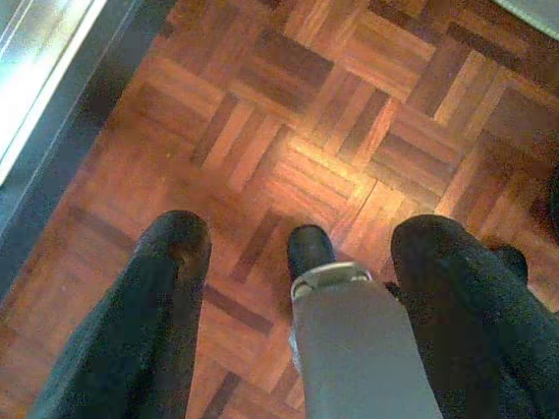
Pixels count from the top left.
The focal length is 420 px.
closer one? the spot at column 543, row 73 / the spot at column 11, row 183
the spot at column 11, row 183
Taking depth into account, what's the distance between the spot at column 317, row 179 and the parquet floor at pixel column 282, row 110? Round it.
12 cm
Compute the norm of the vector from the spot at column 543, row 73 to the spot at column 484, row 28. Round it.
11 cm
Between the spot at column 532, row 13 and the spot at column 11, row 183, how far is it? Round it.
76 cm
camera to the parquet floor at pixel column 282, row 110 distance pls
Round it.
63 cm
